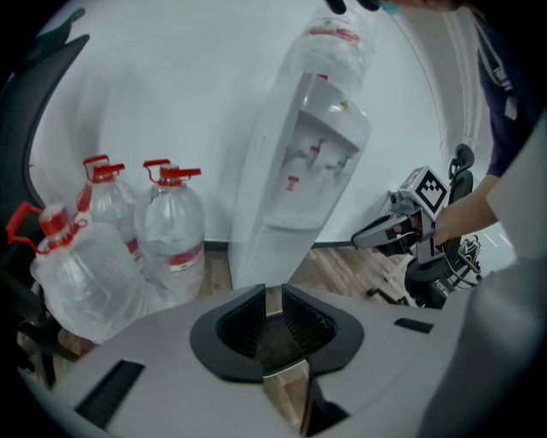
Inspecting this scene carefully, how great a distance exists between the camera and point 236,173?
0.497 metres

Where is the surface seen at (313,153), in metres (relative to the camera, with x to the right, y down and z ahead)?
(0.106, -0.177, 0.319)

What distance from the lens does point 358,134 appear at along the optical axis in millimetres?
303

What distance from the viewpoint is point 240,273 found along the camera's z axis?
51.2 centimetres

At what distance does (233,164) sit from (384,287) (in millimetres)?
1616

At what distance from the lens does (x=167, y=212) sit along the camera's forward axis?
32.1cm

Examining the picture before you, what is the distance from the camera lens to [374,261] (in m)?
1.265

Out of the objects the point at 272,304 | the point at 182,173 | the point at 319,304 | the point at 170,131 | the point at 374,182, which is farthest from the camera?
the point at 374,182

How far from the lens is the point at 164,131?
0.333 m

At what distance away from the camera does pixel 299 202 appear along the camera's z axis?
400 millimetres

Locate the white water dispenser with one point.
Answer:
(300, 163)

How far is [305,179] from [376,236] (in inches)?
9.38

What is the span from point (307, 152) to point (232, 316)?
35.9 cm

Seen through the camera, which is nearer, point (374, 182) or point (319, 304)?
point (319, 304)

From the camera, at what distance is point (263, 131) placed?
1.119ft

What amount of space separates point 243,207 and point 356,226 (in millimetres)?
1136

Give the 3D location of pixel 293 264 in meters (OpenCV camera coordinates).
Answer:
(0.093, 0.216, 0.585)

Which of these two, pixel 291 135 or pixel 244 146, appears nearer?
pixel 291 135
